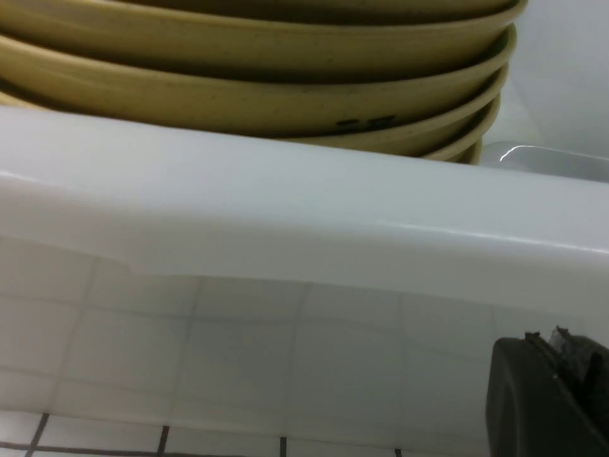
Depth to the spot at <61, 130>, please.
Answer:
Approx. 102 mm.
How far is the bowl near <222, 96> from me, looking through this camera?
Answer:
Approx. 125 mm.
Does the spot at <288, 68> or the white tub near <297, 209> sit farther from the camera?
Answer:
The spot at <288, 68>.
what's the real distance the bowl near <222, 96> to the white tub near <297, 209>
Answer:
Approx. 44 mm.
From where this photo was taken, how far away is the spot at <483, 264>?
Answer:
Approx. 95 mm.
